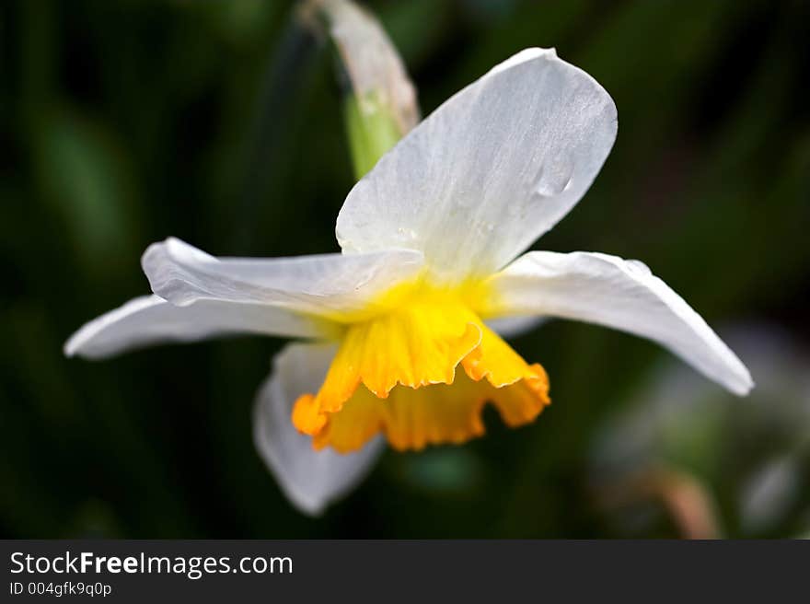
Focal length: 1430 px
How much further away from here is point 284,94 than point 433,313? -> 3 centimetres
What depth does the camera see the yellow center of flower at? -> 17 centimetres
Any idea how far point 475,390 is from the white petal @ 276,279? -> 4 centimetres
